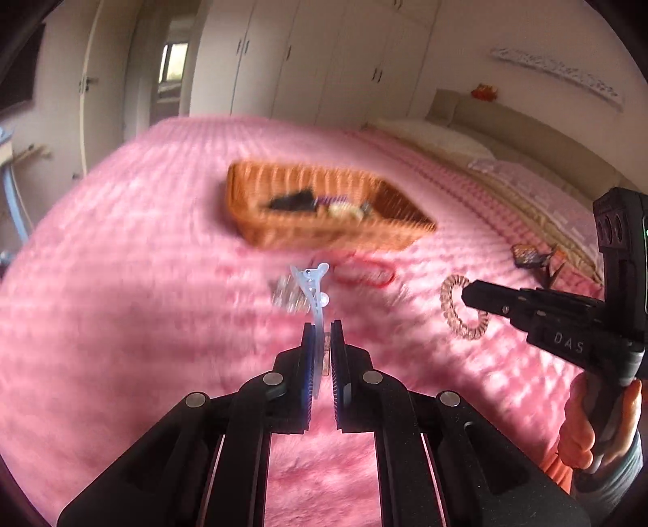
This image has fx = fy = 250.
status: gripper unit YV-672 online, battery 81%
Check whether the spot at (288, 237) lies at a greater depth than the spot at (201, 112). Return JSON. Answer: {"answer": false}
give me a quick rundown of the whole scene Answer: It's a bedroom seen through a wide-angle camera, with a bed under a pink cover and white cupboards behind it. A wicker basket with a few small items sits on the bed, with hair accessories and other small things lying around it. Black gripper jaws are in front holding a pale blue piece, and a hand grips a second black device at the right.
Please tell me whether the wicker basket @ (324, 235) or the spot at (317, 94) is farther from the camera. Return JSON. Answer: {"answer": "spot at (317, 94)"}
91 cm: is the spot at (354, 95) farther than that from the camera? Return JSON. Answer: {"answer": true}
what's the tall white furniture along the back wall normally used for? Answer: It's a set of wardrobes or cupboards, normally used for storing clothes and other household things.
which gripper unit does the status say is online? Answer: YV-672
